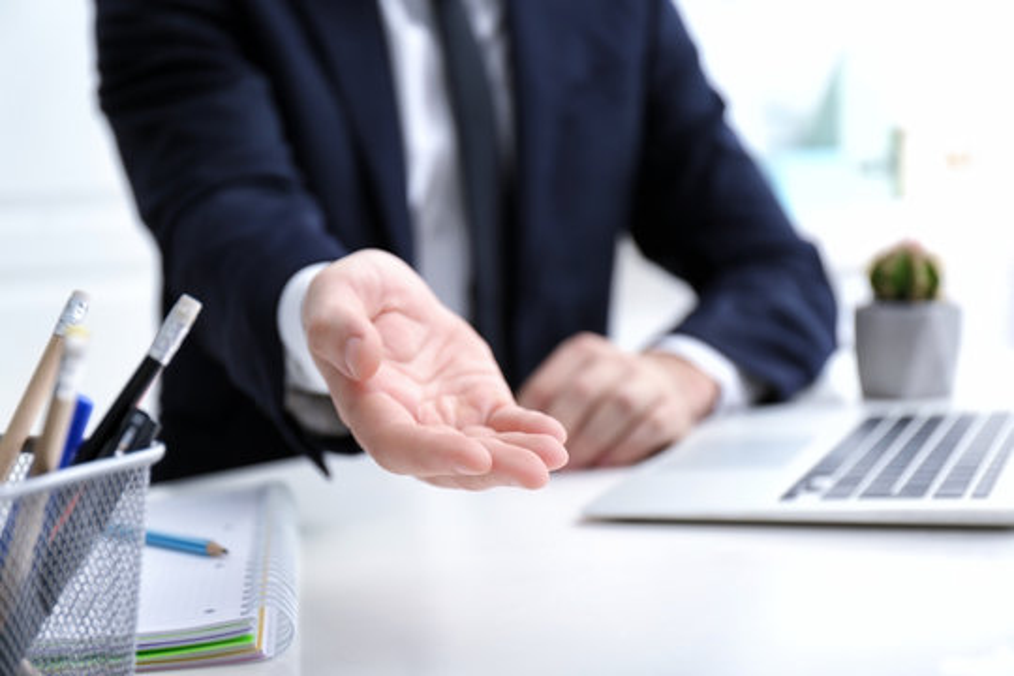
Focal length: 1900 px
What depth would a depth sensor at the camera report for the shirt cuff seen at [297, 333]? 126 cm
i need the depth for the surface at [310, 46] 176 cm
What distance separates the black pen seen at [141, 380] from the camera? 90 cm
Can you tell if the spiral notebook seen at [220, 584] is closer to the camera than the white ceramic pot seen at [907, 348]? Yes
What depth would a depth sensor at the camera report for the surface at [430, 220]? 190 cm
Looking at this photo, what's the depth of the surface at [198, 113]? 161 cm
